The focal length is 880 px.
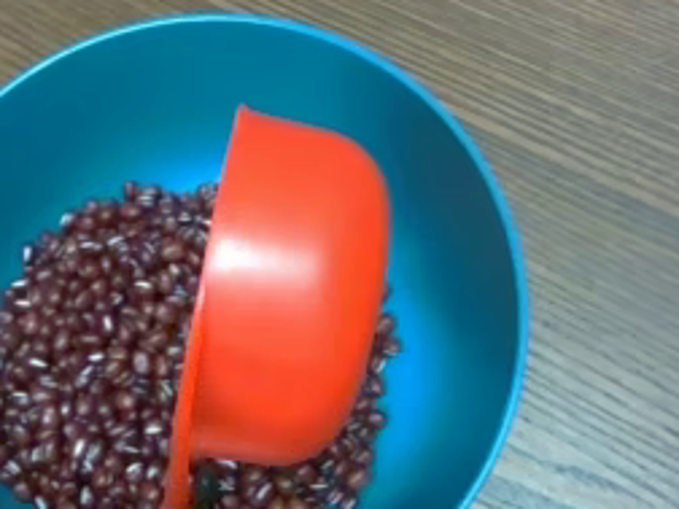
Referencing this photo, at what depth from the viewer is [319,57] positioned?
246 mm

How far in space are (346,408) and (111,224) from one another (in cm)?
15.4

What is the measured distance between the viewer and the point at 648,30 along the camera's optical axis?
36.3 cm

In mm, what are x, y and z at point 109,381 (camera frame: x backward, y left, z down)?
(-250, 68, 37)

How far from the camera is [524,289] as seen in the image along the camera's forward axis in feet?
0.70

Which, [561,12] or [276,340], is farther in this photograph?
[561,12]

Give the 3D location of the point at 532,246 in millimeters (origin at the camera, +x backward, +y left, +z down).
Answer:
(-330, -67, -2)

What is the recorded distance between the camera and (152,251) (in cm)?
26.7

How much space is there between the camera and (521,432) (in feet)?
1.00

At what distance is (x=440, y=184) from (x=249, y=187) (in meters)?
0.11

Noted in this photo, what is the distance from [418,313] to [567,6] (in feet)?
0.54

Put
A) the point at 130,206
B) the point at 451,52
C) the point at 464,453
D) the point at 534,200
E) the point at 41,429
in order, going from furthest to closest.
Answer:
the point at 451,52
the point at 534,200
the point at 130,206
the point at 41,429
the point at 464,453

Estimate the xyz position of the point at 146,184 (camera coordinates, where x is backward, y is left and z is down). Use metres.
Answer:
(-0.287, 0.065, -0.023)

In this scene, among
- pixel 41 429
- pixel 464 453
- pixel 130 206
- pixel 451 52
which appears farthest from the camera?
pixel 451 52

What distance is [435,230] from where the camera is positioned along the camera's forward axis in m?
0.26

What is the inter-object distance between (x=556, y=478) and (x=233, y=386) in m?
0.20

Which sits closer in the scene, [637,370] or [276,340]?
[276,340]

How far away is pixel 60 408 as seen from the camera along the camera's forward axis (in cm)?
24.3

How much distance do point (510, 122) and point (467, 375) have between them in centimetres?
14.1

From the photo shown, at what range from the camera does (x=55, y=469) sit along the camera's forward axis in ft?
0.79

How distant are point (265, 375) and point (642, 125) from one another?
10.02 inches

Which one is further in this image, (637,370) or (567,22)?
(567,22)

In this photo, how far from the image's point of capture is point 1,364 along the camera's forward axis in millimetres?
256
